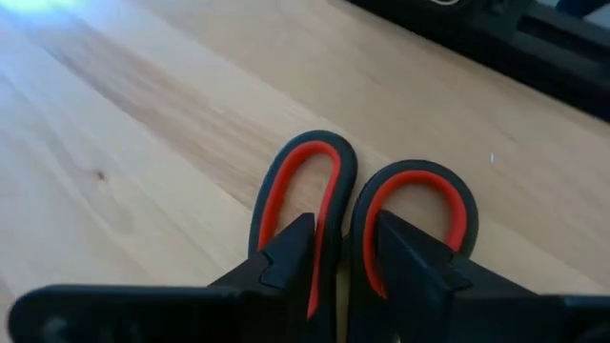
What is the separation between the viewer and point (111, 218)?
10.7cm

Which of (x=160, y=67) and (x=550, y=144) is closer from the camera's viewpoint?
(x=550, y=144)

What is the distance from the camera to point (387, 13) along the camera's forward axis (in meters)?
0.101

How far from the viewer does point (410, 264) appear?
75 mm

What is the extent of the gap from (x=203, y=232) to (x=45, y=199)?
0.216 feet

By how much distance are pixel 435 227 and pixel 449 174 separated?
15mm

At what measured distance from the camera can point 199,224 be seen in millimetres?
100

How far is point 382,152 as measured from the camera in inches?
3.63

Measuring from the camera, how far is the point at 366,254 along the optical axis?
0.087 m

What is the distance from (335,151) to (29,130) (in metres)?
0.122

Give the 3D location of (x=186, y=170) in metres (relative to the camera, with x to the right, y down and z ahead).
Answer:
(-0.041, -0.002, 0.104)

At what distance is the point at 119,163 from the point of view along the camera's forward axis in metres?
0.110

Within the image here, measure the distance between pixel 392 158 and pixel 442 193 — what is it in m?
0.017

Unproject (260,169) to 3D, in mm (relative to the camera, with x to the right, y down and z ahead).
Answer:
(-15, -2, 98)

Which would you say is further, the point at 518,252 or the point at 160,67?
the point at 160,67

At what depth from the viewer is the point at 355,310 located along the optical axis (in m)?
0.086

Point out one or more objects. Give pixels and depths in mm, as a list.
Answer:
- scissors [362, 204]: 89 mm
